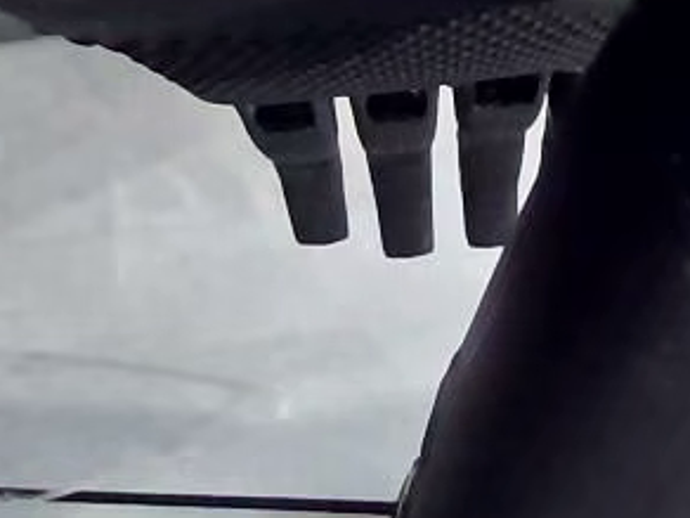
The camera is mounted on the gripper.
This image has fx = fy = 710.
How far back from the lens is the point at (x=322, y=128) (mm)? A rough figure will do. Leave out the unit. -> 137
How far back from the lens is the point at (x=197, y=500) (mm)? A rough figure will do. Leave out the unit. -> 332
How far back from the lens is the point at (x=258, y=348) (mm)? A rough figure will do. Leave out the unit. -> 336
